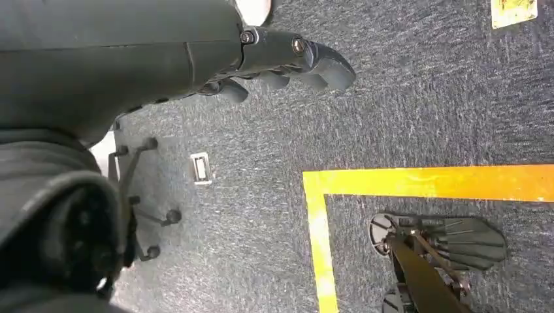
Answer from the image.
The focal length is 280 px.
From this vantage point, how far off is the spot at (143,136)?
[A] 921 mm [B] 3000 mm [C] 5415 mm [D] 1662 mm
A
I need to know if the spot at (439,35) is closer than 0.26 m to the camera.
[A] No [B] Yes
A
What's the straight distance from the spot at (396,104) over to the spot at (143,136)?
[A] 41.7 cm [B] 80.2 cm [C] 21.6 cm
B
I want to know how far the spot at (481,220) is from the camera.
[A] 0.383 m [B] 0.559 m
A
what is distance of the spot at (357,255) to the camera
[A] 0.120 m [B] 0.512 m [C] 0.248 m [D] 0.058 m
B
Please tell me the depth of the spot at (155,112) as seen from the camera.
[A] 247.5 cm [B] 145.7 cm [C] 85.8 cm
C
